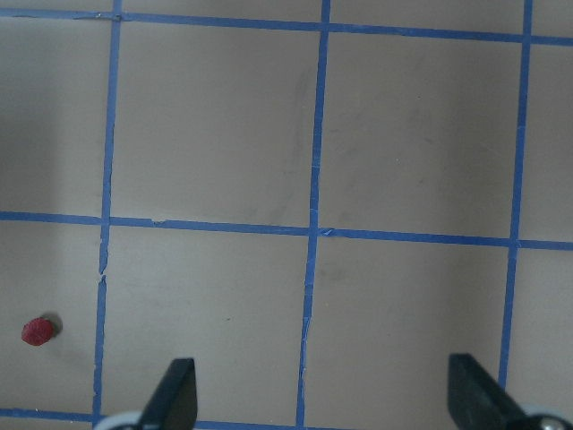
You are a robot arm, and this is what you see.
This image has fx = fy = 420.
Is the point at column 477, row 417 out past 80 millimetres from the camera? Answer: Yes.
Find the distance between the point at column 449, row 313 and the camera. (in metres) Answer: 0.49
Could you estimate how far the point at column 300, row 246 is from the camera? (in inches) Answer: 19
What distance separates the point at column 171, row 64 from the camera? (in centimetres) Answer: 49
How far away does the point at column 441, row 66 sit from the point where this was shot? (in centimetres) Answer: 49
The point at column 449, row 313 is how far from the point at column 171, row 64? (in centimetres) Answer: 44
